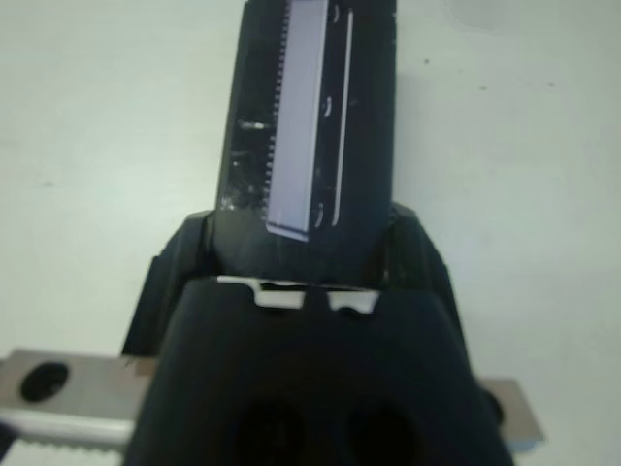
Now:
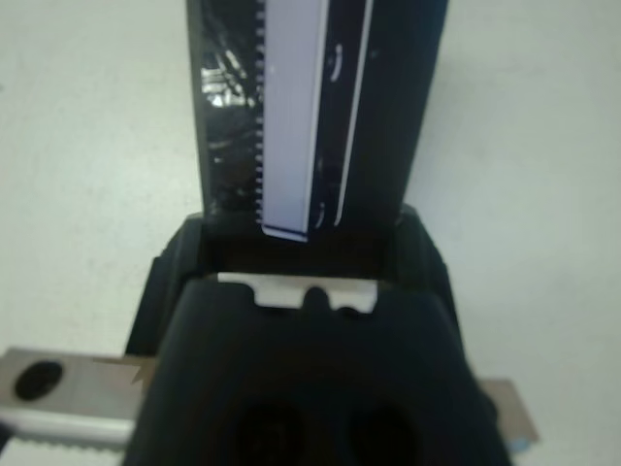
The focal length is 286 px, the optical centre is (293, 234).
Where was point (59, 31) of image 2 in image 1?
[117, 140]
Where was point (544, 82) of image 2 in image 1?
[543, 169]
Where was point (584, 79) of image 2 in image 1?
[581, 164]
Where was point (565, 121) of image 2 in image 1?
[564, 205]
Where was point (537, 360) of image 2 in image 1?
[545, 426]
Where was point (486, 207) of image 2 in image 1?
[494, 287]
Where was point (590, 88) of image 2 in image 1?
[587, 172]
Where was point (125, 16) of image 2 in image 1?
[175, 129]
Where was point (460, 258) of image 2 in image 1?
[473, 334]
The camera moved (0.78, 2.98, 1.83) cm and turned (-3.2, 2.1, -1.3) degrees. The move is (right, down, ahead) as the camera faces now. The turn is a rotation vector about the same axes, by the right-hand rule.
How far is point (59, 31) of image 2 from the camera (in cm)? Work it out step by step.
In image 1: (117, 140)
Lens distortion: too large to triangulate
Estimated depth ~ 11.8 cm
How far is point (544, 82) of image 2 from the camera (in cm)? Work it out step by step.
In image 1: (543, 169)
Lens distortion: too large to triangulate
Estimated depth ~ 12.0 cm
